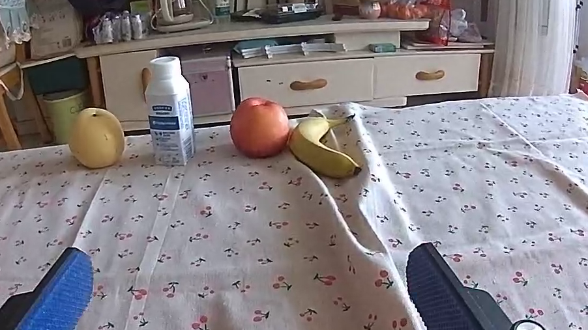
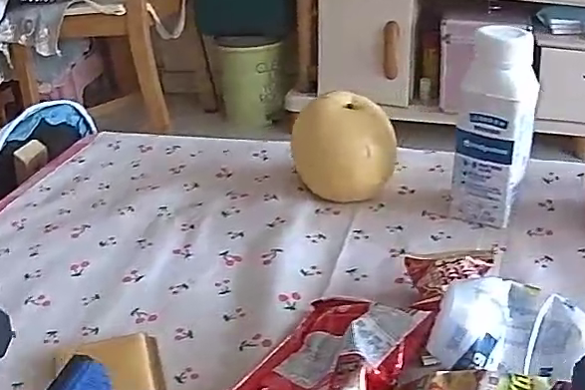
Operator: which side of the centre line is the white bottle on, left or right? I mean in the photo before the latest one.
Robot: Left.
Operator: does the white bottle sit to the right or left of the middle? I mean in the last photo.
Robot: Right.
